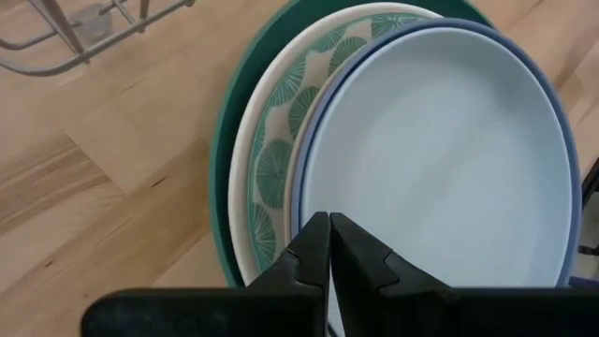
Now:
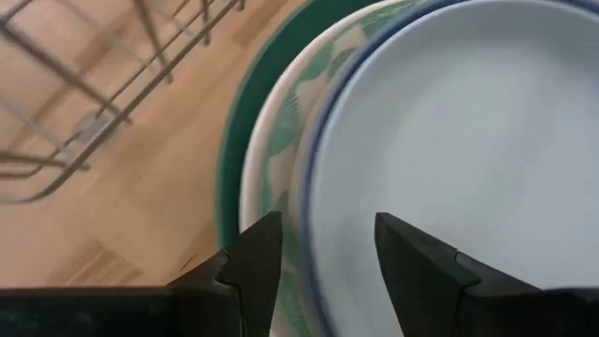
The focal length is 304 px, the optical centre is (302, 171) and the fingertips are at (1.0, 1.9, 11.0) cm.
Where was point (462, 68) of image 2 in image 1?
[432, 85]
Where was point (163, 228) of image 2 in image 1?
[141, 144]
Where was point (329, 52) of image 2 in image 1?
[341, 34]
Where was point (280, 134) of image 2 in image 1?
[284, 89]
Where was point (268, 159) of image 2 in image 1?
[268, 108]
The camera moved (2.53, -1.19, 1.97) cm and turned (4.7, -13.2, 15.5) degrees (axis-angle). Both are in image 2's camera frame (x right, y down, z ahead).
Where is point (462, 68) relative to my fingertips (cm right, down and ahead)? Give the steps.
Same point in image 1: (432, 85)
Lens distortion: small
Without the rotation = (432, 85) rotated by (-4.7, 13.2, -15.5) degrees = (491, 58)
Shift in x = 491 - 462 = 29 px
Pixels from centre = 491 - 302 = 189 px
Depth = (focal length × move right - pixels from centre × move ahead) / shift = (304 × 2.53 - 189 × 1.97) / 29 = (769.12 - 372.33) / 29 = 396.79 / 29 = 13.7 cm
Right of the camera = (x - centre x) × depth / focal length = (462 - 302) × 13.7 / 304 = 7.2 cm
Down from the camera = (y - centre y) × depth / focal length = (68 - 171) × 13.7 / 304 = -4.6 cm
Offset = (right, down, depth) - fingertips = (7.2, -4.6, 13.7) - (1.0, 1.9, 11.0) = (6.2, -6.5, 2.7) cm
Would the fingertips close on that exact spot? no
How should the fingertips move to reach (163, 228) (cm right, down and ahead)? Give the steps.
Same point in image 1: (141, 144)
Lens distortion: small
Without the rotation = (141, 144) rotated by (-4.7, 13.2, -15.5) degrees = (223, 201)
Shift in x = 223 - 163 = 60 px
Pixels from centre = 223 - 302 = -79 px
Depth = (focal length × move right - pixels from centre × move ahead) / shift = (304 × 2.53 - (-79) × 1.97) / 60 = (769.12 - (-155.63)) / 60 = 924.75 / 60 = 15.4 cm
Right of the camera = (x - centre x) × depth / focal length = (163 - 302) × 15.4 / 304 = -7.0 cm
Down from the camera = (y - centre y) × depth / focal length = (228 - 171) × 15.4 / 304 = 2.9 cm
Offset = (right, down, depth) - fingertips = (-7.0, 2.9, 15.4) - (1.0, 1.9, 11.0) = (-8.0, 1.0, 4.4) cm
Would the fingertips close on that exact spot? no
